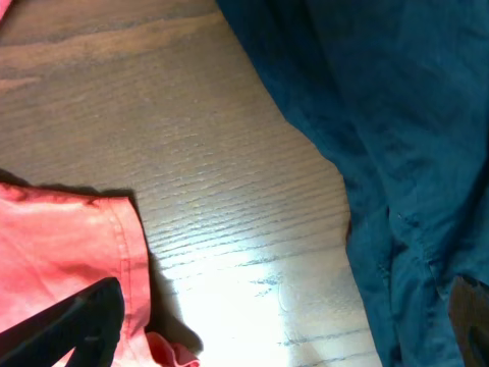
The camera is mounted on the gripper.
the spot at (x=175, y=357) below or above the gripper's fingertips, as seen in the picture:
Below
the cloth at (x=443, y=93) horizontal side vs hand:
Right
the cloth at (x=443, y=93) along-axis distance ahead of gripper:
145 mm
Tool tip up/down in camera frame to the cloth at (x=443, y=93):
Up
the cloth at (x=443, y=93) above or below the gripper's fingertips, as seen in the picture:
Above
